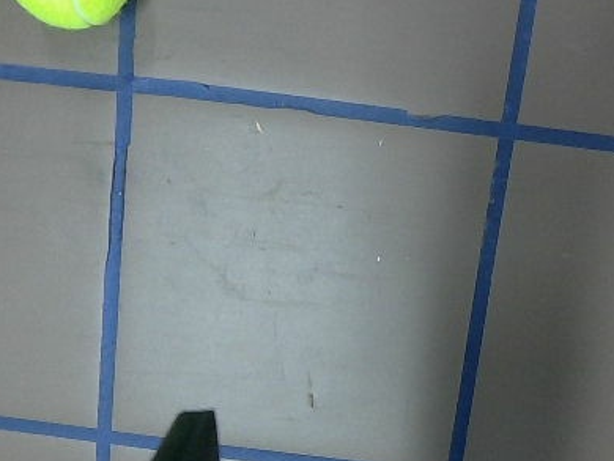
Input: How far does the point at <564, 107> lie from the point of view of this shot in inches?
Output: 17.3 in
Input: How far does the camera sit from the point at <262, 41> in inches?
Output: 17.9 in
Input: Would the point at <581, 25> be more than 7.7 in from the camera in this shot? Return a boolean.
Output: true
Input: Straight-line distance, the point at <229, 227> to the point at <564, 107> in inches?
Output: 8.8 in
Input: how far apart the point at <334, 384> and the point at <46, 348>
Answer in inches.
Output: 7.5 in
Input: So how far away from us is the point at <334, 384> in this picture in inches?
Output: 19.2 in
Input: How long would a straight line from the point at <537, 409> to the point at <262, 41> be in inches?
Output: 11.6 in
Input: Looking at this photo, what's the depth of the point at <229, 227> in inches?
Output: 18.8 in
